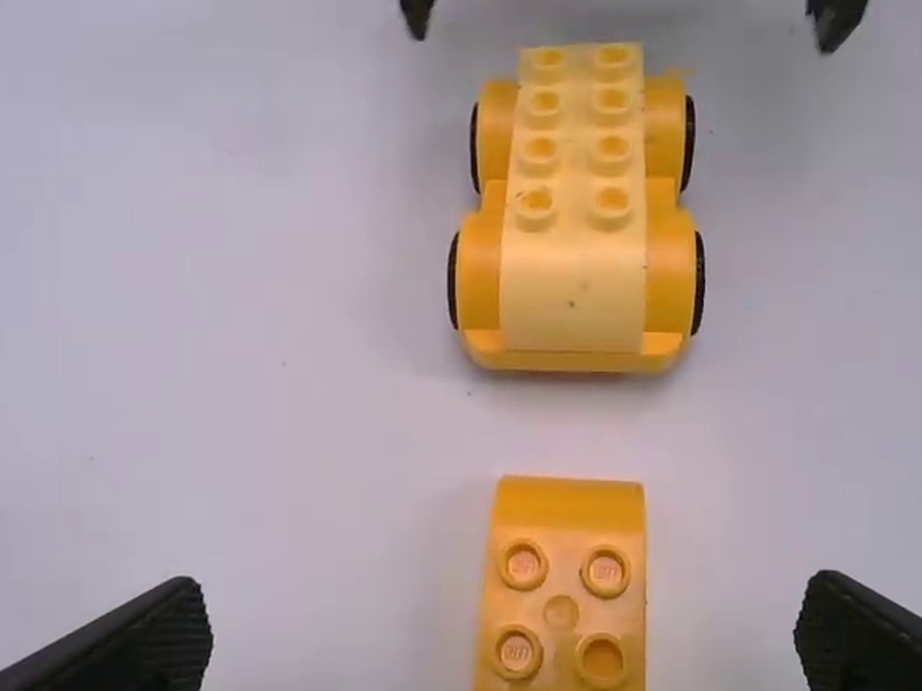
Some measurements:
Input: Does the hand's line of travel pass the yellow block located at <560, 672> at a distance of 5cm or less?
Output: yes
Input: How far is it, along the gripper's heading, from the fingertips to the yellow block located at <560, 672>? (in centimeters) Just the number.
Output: 0.6
